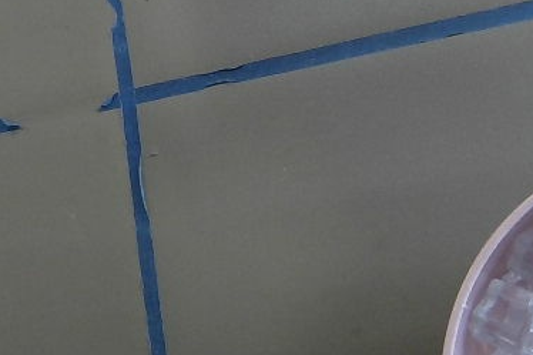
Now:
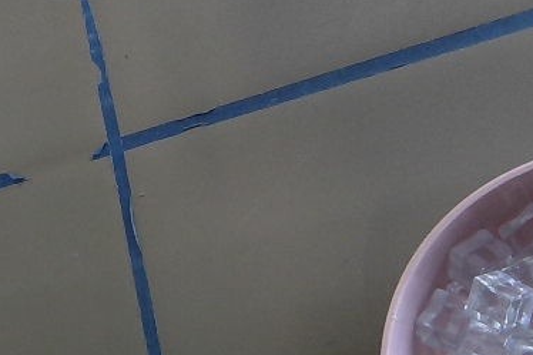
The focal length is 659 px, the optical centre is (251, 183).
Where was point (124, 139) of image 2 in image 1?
[138, 90]
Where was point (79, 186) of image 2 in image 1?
[82, 139]
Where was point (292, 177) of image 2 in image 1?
[327, 147]
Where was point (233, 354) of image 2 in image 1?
[245, 337]
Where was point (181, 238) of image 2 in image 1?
[195, 205]
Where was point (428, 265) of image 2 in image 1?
[497, 251]
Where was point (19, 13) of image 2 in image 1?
out of view
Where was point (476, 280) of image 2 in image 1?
out of view
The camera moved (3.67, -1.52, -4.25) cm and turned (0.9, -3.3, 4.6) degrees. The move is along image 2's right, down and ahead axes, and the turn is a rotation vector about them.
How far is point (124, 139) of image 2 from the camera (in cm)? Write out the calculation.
Match in image 1: (138, 90)
Lens distortion: small
With the camera's turn undone = (138, 90) rotated by (-0.9, 3.3, -4.6) degrees = (170, 109)
Parallax in x = 170 - 124 = 46 px
Pixels from centre = 170 - 251 = -81 px
Depth = (focal length × move right - pixels from centre × move ahead) / parallax = (659 × 3.67 - (-81) × (-4.25)) / 46 = (2418.53 - 344.25) / 46 = 2074.28 / 46 = 45.1 cm
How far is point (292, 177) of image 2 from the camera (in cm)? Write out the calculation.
Match in image 1: (327, 147)
Lens distortion: small
With the camera's turn undone = (327, 147) rotated by (-0.9, 3.3, -4.6) degrees = (363, 150)
Parallax in x = 363 - 292 = 71 px
Pixels from centre = 363 - 251 = 112 px
Depth = (focal length × move right - pixels from centre × move ahead) / parallax = (659 × 3.67 - 112 × (-4.25)) / 71 = (2418.53 - (-476)) / 71 = 2894.53 / 71 = 40.8 cm
